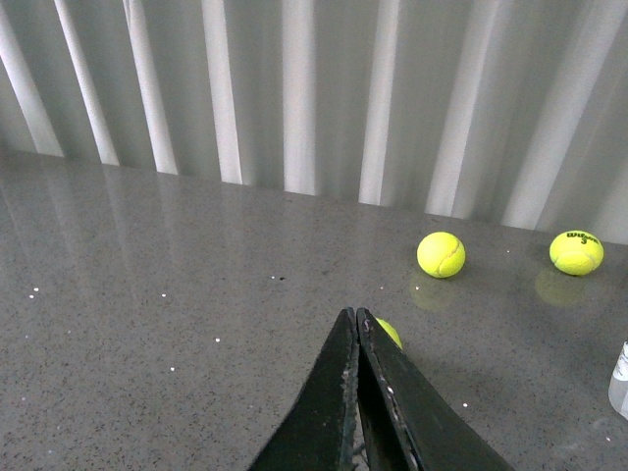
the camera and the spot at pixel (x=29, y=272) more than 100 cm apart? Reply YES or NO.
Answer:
NO
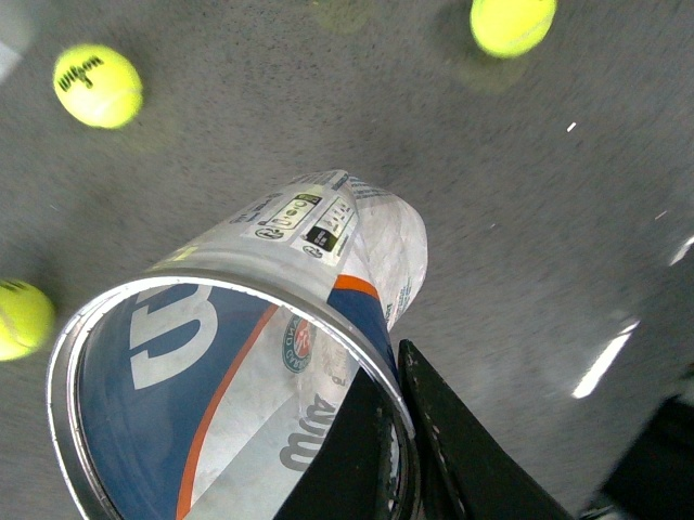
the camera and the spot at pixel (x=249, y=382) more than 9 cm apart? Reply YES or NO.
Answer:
YES
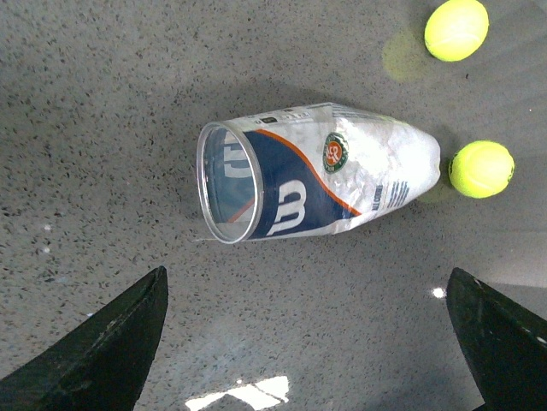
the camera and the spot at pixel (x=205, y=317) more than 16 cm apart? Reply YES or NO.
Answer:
YES
